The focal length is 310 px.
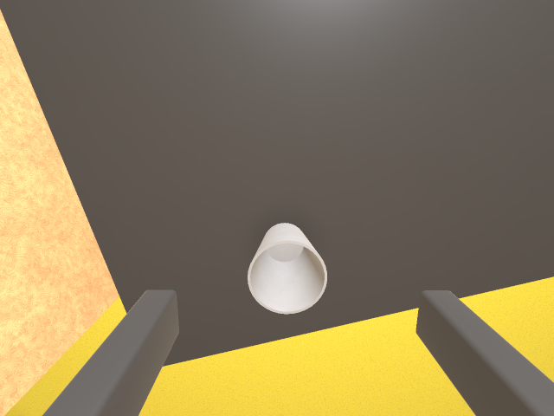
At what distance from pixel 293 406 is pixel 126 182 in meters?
1.474

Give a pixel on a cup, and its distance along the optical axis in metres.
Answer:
(286,271), 0.425 metres

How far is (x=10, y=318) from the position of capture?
0.547 meters

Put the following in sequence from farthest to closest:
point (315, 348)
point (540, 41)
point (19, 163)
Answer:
1. point (315, 348)
2. point (19, 163)
3. point (540, 41)

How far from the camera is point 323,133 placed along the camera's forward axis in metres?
0.413

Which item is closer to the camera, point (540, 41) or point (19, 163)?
point (540, 41)

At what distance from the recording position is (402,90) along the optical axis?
1.314ft

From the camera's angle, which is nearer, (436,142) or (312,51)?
(312,51)

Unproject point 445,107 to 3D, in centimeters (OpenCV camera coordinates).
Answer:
(22.2, -13.3, 40.6)

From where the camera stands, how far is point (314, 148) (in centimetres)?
41.7

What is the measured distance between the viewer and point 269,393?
4.805 ft

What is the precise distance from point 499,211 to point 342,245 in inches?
8.99

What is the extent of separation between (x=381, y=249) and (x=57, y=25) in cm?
51.8

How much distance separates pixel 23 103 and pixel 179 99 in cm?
54.5

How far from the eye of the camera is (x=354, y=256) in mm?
453

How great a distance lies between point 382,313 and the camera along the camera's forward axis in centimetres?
47.5

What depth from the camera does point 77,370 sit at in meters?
1.430

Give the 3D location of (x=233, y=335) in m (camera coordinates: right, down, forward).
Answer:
(-0.069, 0.201, 0.483)
